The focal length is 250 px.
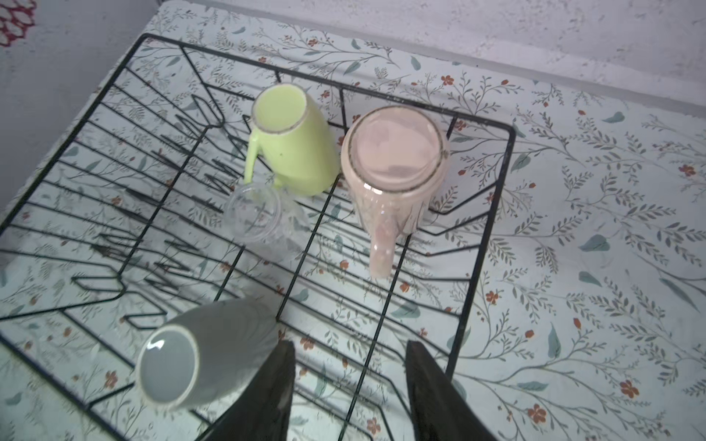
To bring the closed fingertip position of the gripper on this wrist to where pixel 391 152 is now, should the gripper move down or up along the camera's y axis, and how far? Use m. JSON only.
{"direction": "up", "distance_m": 0.096}

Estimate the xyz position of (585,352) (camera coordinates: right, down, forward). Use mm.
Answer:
(244, 133, 256)

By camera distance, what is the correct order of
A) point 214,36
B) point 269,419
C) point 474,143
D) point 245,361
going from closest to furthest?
1. point 269,419
2. point 245,361
3. point 474,143
4. point 214,36

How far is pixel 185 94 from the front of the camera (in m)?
0.44

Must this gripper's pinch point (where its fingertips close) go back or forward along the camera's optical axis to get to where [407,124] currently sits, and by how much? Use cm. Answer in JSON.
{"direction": "forward", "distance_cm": 10.1}

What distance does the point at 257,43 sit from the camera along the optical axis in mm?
451

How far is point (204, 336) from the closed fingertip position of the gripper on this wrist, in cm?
15.1

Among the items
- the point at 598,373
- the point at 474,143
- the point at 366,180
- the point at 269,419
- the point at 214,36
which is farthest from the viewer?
the point at 214,36

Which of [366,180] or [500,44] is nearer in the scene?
[366,180]

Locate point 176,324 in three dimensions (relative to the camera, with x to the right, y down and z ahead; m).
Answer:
(-0.133, 0.078, 0.189)

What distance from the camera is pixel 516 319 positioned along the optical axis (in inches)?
10.72

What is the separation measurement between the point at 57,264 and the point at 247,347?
14.64 inches

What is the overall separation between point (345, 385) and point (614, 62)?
53.2 centimetres

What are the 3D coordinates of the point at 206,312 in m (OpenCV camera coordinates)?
(-0.122, 0.077, 0.209)

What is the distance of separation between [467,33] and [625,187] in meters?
0.29

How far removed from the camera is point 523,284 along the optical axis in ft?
0.92

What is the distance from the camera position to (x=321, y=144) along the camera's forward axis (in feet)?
0.86

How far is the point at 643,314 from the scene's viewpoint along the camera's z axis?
258 mm

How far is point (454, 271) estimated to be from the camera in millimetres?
296

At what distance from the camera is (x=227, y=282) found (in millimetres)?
328

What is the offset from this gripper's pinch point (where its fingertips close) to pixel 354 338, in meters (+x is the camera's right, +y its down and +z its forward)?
(0.005, 0.083, 0.193)

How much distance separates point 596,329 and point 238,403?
355mm

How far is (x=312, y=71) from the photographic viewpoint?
0.41 meters

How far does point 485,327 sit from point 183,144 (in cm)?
49.6

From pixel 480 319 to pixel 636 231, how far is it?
0.20 meters

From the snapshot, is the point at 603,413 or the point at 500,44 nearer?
the point at 603,413
